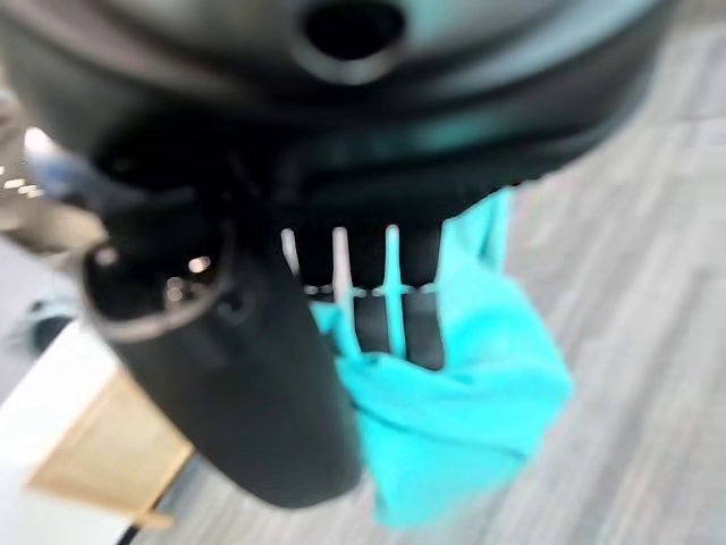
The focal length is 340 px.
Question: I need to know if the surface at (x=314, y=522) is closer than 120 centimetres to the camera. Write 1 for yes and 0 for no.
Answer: 1

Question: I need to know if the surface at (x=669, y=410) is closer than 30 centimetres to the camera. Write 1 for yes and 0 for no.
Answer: 0

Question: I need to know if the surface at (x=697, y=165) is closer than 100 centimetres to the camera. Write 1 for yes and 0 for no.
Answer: 1

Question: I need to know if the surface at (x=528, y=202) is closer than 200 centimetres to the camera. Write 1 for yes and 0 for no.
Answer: 1

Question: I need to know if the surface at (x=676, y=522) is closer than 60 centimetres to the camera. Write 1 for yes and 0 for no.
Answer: 1

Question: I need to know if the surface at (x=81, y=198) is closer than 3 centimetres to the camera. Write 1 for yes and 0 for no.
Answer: 0

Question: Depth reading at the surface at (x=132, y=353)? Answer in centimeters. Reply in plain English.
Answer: It's about 7.4 centimetres away.

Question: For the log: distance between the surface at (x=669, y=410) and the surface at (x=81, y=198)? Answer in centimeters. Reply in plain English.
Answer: About 62.6 centimetres.

